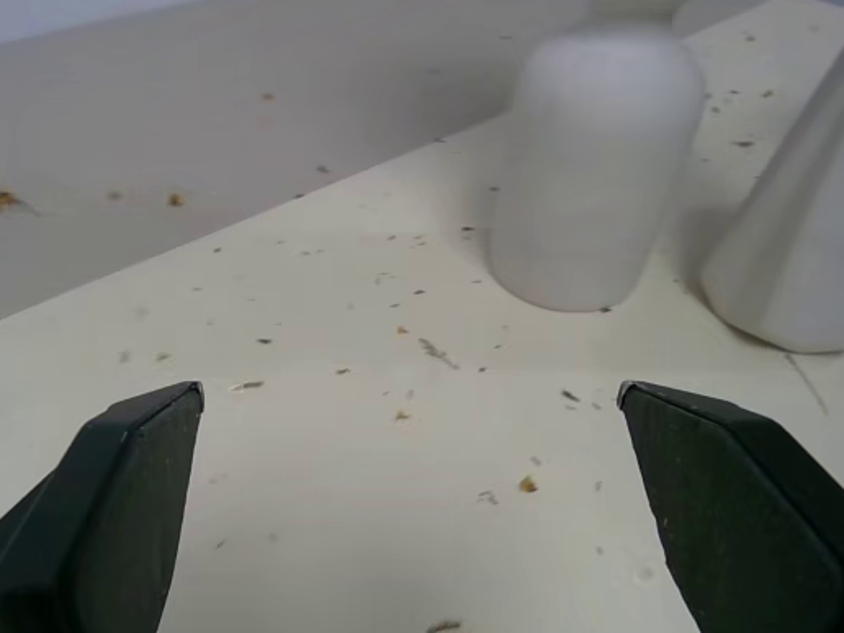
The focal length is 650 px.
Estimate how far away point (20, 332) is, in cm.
30.2
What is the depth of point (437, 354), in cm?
28.8
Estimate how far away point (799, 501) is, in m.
0.07
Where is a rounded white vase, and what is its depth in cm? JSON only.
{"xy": [607, 107], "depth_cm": 23.9}
